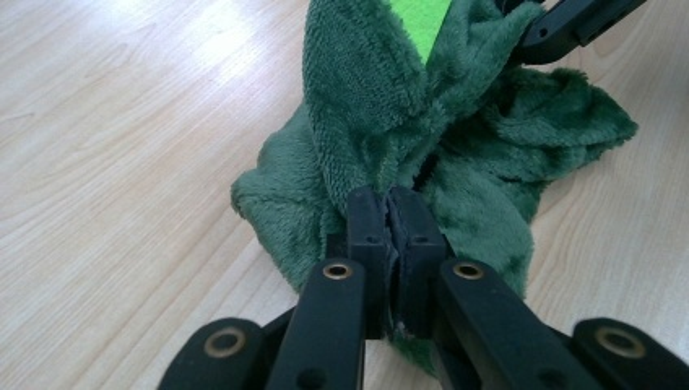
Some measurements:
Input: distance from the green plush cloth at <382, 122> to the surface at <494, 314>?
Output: The distance is about 6.5 centimetres.
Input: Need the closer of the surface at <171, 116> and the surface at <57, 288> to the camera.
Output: the surface at <57, 288>
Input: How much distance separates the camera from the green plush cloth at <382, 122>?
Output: The depth is 10.7 centimetres.
